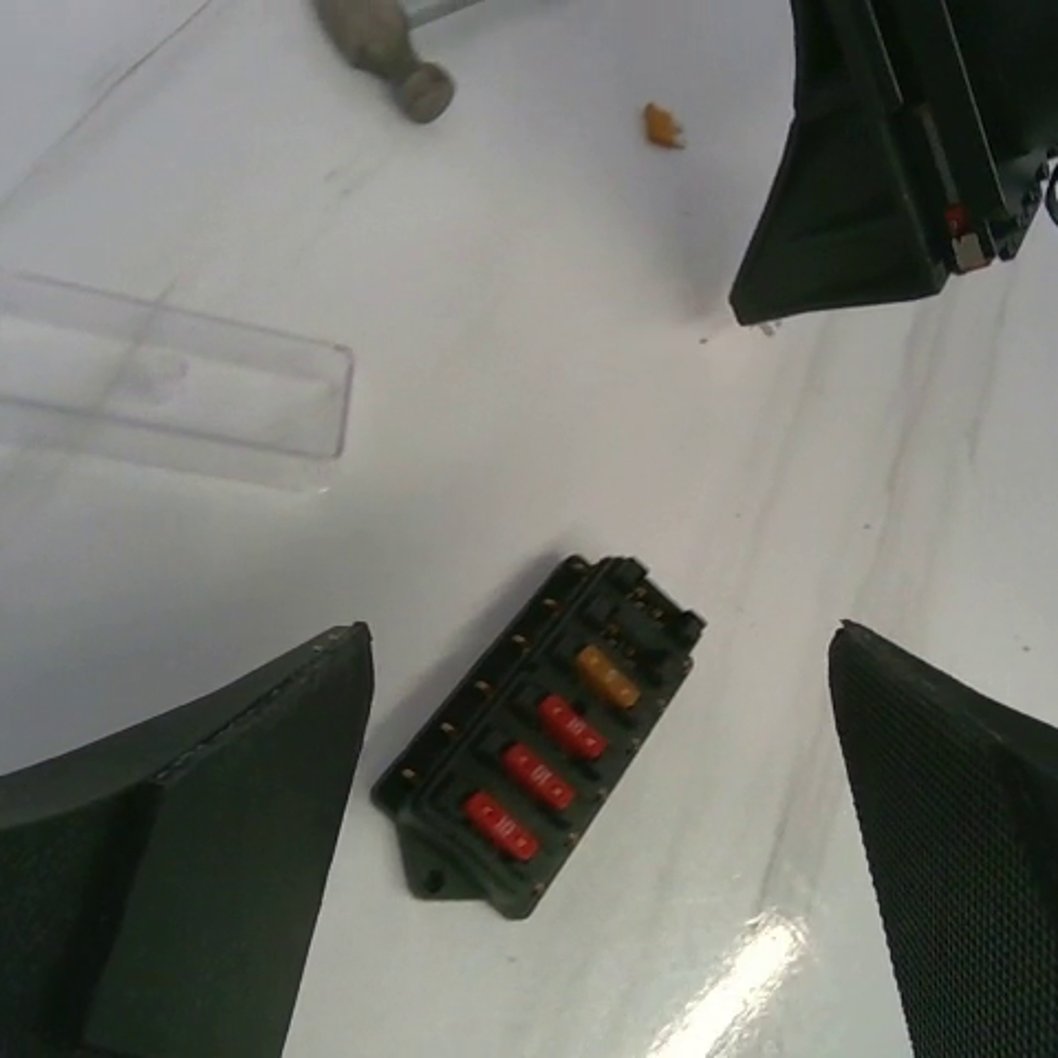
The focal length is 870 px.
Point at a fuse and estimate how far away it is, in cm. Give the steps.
Location: (483, 810)
Edge pixels: (469, 797), (533, 858)
Size in pixels = sqrt((533 - 469)^2 + (858 - 797)^2) = 88 px
Real size ≈ 2.1 cm
Depth = focal length * real size / size in pixels = 870 * 2.1 / 88 = 20.8 cm
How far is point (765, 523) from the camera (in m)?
0.32
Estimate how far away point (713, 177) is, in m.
0.38
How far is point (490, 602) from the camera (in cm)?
26.0
